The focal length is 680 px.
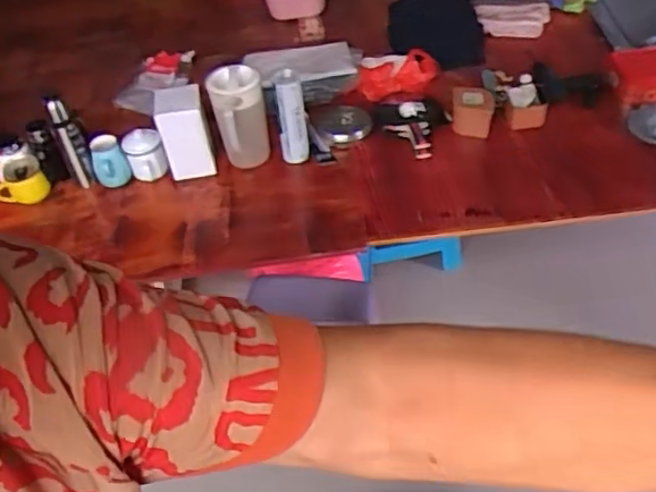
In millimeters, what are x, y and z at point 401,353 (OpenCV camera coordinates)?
(31, 45, 287)

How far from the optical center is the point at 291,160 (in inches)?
66.85

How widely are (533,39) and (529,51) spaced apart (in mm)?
46

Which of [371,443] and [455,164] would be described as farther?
[455,164]

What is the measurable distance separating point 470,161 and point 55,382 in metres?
1.548

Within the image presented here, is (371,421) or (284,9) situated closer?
(371,421)

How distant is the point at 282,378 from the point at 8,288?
103mm

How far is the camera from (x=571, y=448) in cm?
25.8

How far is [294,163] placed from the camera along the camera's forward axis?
5.628 feet

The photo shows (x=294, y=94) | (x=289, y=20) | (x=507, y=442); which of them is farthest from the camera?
(x=289, y=20)

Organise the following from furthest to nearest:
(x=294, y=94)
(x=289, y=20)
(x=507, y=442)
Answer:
(x=289, y=20) → (x=294, y=94) → (x=507, y=442)

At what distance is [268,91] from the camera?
6.138ft

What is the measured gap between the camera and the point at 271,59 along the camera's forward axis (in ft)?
6.668

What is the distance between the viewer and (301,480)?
1.657 metres

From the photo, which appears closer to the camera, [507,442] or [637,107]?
[507,442]

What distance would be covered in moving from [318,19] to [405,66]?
0.396 m

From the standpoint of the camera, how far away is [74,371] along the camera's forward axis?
0.240 metres

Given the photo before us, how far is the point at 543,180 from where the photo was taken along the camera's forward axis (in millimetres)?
1659

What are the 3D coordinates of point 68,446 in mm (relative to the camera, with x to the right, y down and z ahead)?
(-92, 71, 242)

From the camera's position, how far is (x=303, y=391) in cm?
26.5

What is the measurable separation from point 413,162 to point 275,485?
2.833 ft

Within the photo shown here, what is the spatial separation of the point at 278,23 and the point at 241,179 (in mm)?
800

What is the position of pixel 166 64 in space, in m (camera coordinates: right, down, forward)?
(-0.477, -0.537, 2.011)
